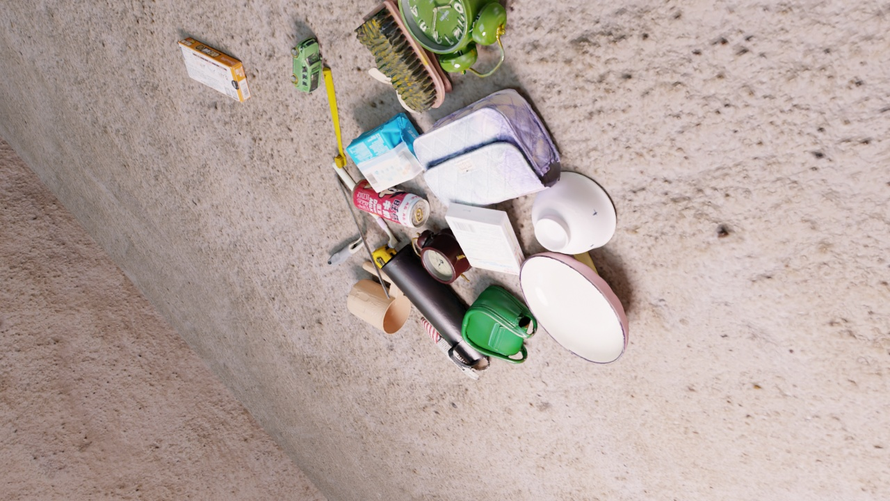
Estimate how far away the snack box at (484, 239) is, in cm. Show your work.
Edge pixels: (450, 203), (518, 275)
Real span parallel to the image plane: about 14.4 cm
Span in pixels = sqrt((518 - 450)^2 + (275 - 203)^2) = 99 px
Focal length: about 640 px
Distance = focal length * real span / span in pixels = 640 * 14.4 / 99 = 93.1 cm
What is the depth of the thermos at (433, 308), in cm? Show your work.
Edge pixels: (386, 246), (485, 368)
Real span parallel to the image plane: about 28.3 cm
Span in pixels = sqrt((485 - 386)^2 + (368 - 246)^2) = 157 px
Distance = focal length * real span / span in pixels = 640 * 28.3 / 157 = 115.4 cm
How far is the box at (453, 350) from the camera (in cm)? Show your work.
Edge pixels: (420, 320), (489, 364)
Real span parallel to the image plane: about 15.6 cm
Span in pixels = sqrt((489 - 420)^2 + (364 - 320)^2) = 82 px
Distance = focal length * real span / span in pixels = 640 * 15.6 / 82 = 121.8 cm
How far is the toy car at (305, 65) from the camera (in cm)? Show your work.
Edge pixels: (307, 38), (308, 93)
Real span parallel to the image plane: about 8.5 cm
Span in pixels = sqrt((308 - 307)^2 + (93 - 38)^2) = 55 px
Distance = focal length * real span / span in pixels = 640 * 8.5 / 55 = 98.9 cm
